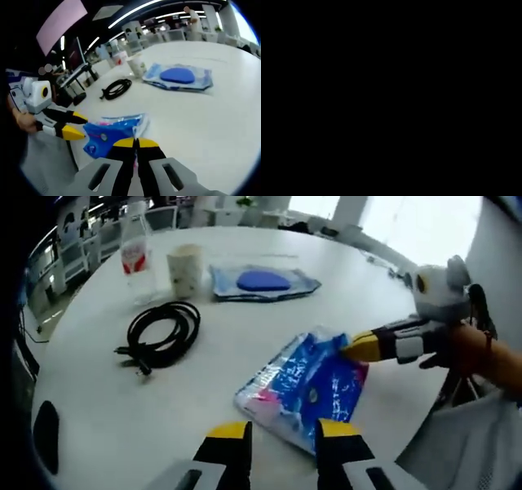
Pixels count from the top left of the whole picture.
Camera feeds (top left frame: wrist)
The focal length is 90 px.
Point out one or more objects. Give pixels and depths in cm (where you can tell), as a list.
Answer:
- cable [116,88]
- packet [108,132]: 14.6 cm
- cup [138,65]: 28.6 cm

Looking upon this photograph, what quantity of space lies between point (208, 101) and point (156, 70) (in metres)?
0.20

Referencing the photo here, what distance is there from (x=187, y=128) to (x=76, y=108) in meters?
0.46

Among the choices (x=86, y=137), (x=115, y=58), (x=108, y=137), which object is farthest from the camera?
(x=115, y=58)

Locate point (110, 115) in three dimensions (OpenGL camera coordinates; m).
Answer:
(-0.066, -0.042, -0.226)

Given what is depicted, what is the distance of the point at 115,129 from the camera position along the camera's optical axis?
145mm

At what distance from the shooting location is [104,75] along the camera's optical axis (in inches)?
22.78

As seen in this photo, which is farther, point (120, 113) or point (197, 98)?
point (120, 113)

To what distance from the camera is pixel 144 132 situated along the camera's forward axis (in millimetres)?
151

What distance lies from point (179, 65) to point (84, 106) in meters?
0.43

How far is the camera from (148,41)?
2.44 meters

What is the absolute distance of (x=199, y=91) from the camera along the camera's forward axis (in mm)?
164

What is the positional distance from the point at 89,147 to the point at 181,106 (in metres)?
0.21

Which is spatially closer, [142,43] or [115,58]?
[115,58]

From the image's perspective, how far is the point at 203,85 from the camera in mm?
153

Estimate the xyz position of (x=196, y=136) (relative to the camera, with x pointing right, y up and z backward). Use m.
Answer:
(0.100, -0.059, -0.104)

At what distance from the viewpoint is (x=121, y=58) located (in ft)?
1.08

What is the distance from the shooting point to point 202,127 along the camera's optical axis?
0.11 metres
